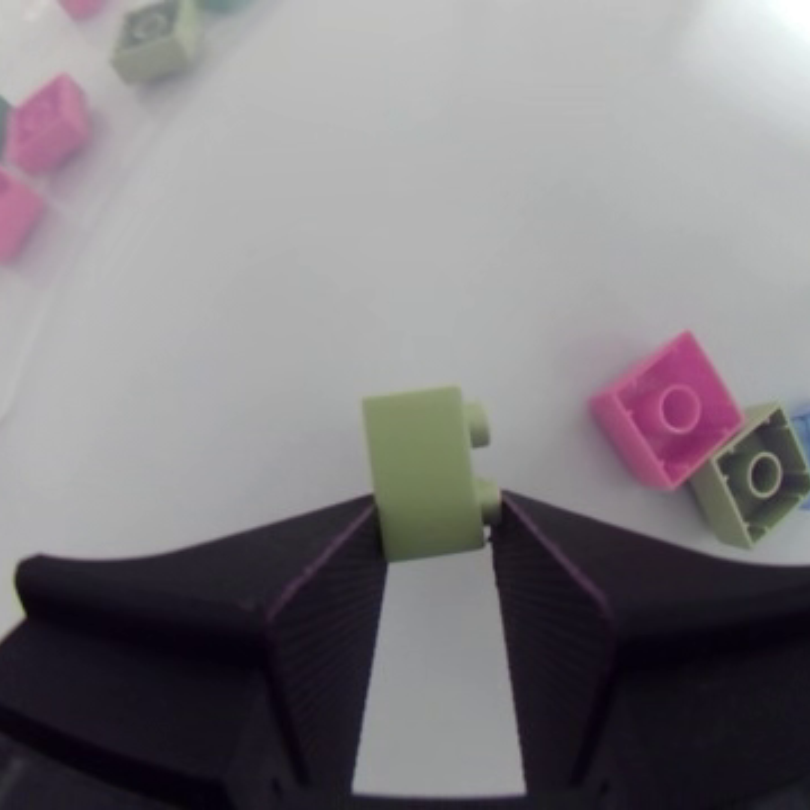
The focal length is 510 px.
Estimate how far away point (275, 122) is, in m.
0.162
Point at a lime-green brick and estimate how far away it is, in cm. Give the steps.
Pixel: (439, 502)
Endpoints: (422, 392), (445, 552)
Span in pixels = sqrt((445 - 422)^2 + (552 - 392)^2) = 162 px
Actual span: about 3.0 cm
Distance = focal length * actual span / span in pixels = 510 * 3.0 / 162 = 9.4 cm
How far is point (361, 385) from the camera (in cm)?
14.5
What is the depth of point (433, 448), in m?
0.089
